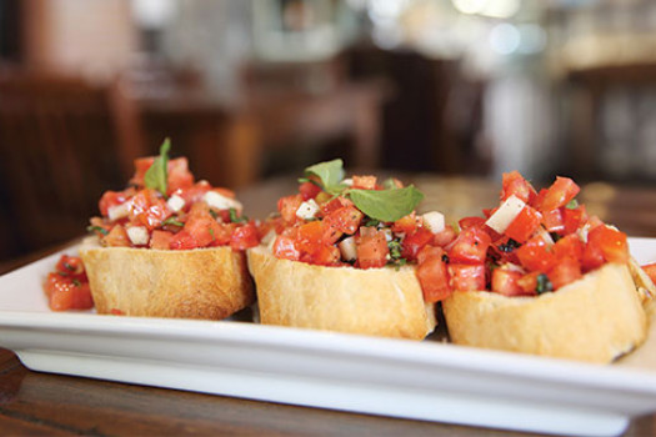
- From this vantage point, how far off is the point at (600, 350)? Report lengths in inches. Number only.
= 12.1
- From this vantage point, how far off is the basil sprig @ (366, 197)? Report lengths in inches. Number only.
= 13.6
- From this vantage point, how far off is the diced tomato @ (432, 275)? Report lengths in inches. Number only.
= 13.2
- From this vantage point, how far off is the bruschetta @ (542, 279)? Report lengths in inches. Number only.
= 12.5
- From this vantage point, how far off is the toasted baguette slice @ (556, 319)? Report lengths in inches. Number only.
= 12.1
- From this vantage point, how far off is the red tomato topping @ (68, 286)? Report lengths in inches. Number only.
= 15.4
